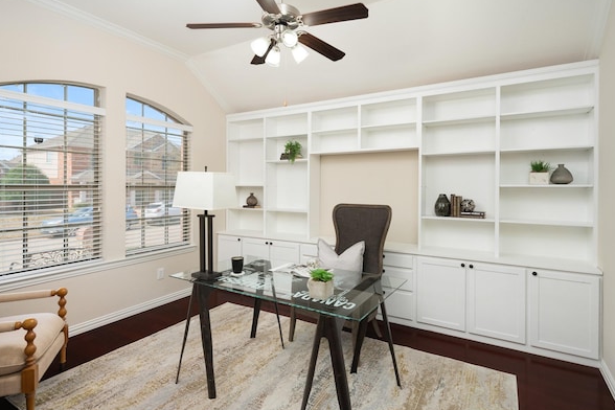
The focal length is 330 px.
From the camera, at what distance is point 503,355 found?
107 inches

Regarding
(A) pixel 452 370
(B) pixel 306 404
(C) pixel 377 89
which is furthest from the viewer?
(C) pixel 377 89

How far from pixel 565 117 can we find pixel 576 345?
6.53ft

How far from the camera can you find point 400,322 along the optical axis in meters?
3.35

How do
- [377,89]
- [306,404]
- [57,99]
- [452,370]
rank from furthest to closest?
[377,89], [57,99], [452,370], [306,404]

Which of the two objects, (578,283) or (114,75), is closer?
(578,283)

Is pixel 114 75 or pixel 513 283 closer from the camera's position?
pixel 513 283

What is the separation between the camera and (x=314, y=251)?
3.88 metres

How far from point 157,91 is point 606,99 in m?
4.26

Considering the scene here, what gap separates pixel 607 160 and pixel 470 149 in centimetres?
112

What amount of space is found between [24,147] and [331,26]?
9.58ft

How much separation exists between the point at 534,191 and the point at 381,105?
1.79 metres

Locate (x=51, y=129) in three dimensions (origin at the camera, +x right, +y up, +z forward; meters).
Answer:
(-2.31, 0.68, 2.98)

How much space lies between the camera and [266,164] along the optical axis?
14.6 ft

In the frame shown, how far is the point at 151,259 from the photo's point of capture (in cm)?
379

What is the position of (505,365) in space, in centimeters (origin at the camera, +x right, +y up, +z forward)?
(157, -127, 255)

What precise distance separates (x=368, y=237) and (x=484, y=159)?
4.80 ft

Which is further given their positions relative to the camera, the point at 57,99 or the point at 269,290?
the point at 57,99

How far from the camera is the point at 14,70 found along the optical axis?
2669 millimetres

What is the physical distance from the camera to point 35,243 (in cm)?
291

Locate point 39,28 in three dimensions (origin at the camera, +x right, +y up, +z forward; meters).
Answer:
(-2.28, 1.50, 2.81)

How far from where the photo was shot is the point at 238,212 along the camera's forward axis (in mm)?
5009

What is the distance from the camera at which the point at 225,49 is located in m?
3.81
